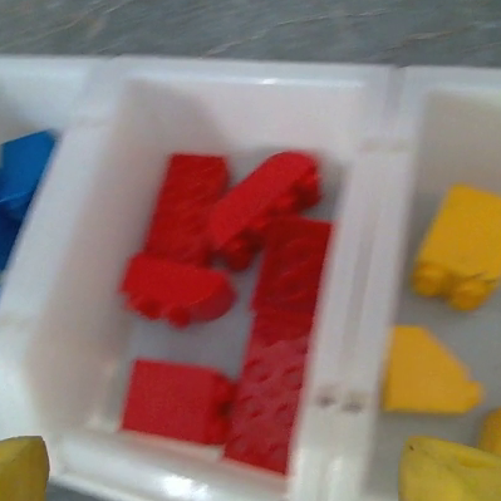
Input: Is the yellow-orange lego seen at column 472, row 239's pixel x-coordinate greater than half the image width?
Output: yes
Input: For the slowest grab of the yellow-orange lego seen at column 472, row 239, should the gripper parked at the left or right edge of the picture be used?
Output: left
